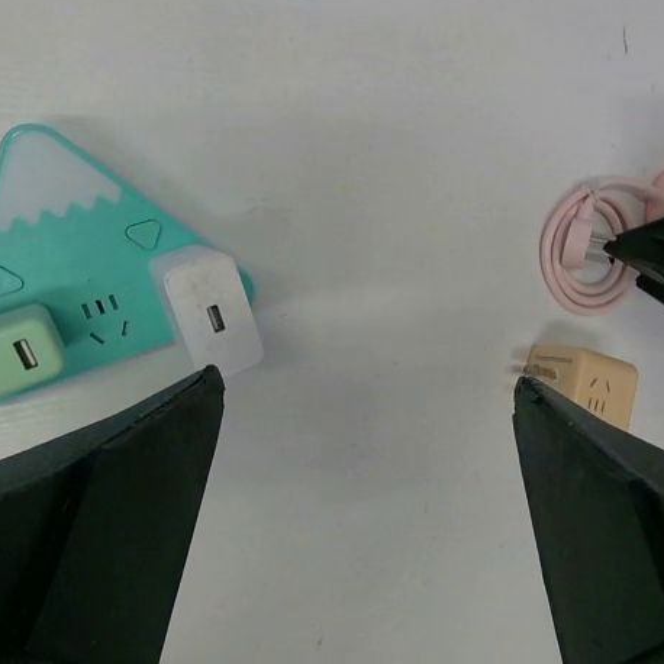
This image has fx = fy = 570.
Say whether the tan cube adapter seen at (589, 377) appears up or down from the teal triangular power strip seen at (67, 239) in the image. Format: JSON -> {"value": "down"}
Is the tan cube adapter seen at (589, 377) supposed to come closer to the camera or go farther from the camera to get to the white charger seen at (196, 279)? Format: JSON -> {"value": "closer"}
Which way in the frame, right or left, does the tan cube adapter seen at (589, 377) need to be nudged to align with the gripper? Format: JSON -> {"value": "left"}
